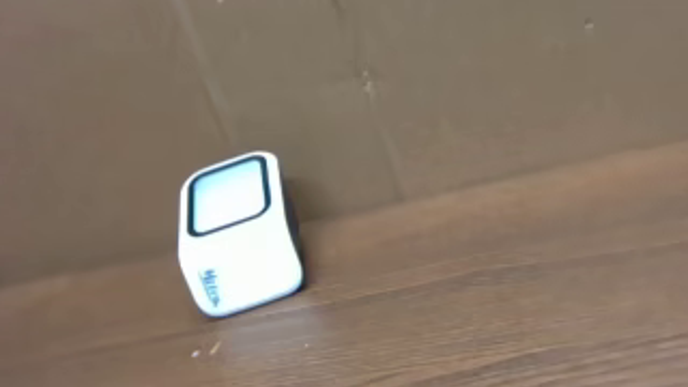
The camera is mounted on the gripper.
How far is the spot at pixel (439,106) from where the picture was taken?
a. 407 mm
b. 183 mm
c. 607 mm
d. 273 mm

c.

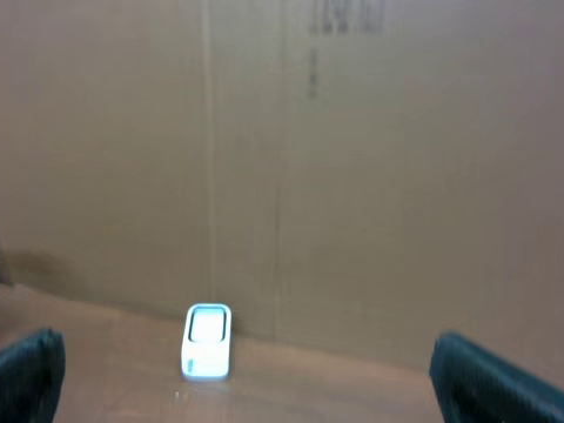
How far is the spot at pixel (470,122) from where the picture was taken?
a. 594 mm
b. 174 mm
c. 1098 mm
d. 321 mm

a.

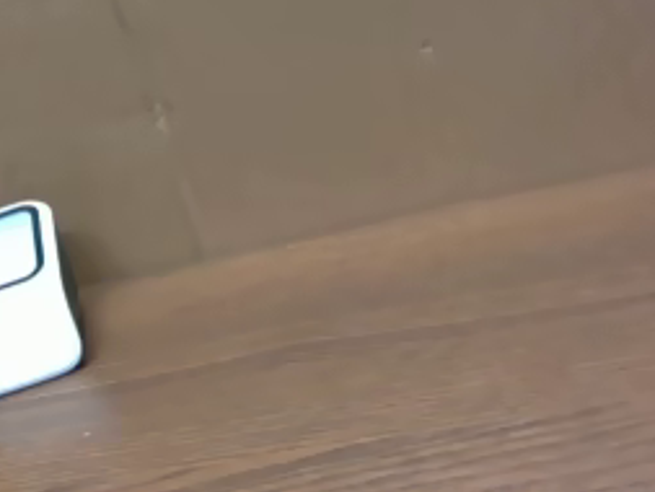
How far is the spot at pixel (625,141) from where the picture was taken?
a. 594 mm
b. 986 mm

a.

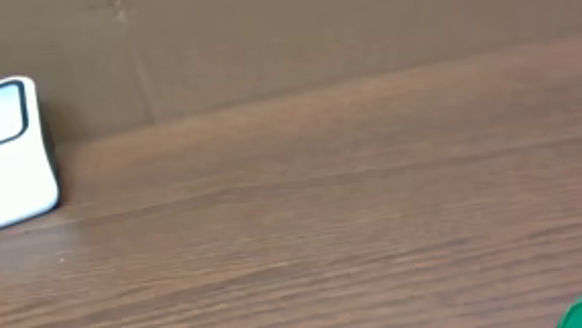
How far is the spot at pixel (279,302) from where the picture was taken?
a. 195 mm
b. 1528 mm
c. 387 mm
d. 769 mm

c.

